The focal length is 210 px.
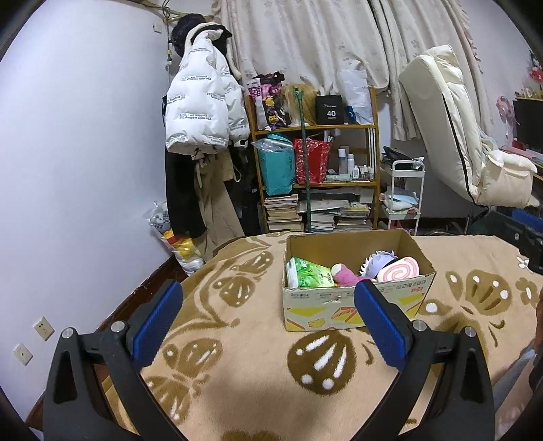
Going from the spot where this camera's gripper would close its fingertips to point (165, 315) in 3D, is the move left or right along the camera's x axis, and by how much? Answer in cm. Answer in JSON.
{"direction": "left", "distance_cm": 4.6}

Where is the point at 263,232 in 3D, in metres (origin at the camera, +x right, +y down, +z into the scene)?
(-0.034, 0.068, 1.341)

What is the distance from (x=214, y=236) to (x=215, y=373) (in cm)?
101.2

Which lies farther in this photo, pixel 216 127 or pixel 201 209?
pixel 201 209

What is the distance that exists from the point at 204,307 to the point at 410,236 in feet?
1.459

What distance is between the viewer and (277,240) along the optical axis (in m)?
0.655

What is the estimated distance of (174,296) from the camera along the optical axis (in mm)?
93

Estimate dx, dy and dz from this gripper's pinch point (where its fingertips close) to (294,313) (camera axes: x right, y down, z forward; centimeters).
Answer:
(3.9, 10.4, 16.5)

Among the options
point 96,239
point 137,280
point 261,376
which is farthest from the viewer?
point 137,280

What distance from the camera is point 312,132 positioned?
1055 millimetres

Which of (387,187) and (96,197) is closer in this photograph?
(96,197)

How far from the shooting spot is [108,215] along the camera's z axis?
845 mm

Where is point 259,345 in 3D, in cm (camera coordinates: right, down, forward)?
(-1.5, 20.6, 30.6)

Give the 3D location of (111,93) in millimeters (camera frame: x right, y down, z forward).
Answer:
(-864, -703, 739)

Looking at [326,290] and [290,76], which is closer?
[326,290]

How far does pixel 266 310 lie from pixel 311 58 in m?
1.360

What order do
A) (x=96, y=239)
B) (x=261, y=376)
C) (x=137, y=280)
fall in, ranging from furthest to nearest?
1. (x=137, y=280)
2. (x=96, y=239)
3. (x=261, y=376)

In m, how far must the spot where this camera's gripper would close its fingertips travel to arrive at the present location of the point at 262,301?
0.305

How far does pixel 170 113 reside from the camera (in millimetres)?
718

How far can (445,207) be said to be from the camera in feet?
3.946

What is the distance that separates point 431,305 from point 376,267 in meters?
0.151

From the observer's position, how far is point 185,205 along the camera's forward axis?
3.379ft

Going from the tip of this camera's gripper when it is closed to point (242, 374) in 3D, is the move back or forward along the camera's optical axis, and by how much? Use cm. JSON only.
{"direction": "forward", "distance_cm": 12.5}

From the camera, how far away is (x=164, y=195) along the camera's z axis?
3.885ft

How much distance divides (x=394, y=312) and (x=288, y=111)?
3.944ft

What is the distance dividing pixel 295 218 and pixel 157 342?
1183 millimetres

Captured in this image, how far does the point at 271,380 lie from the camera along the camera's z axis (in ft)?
0.800
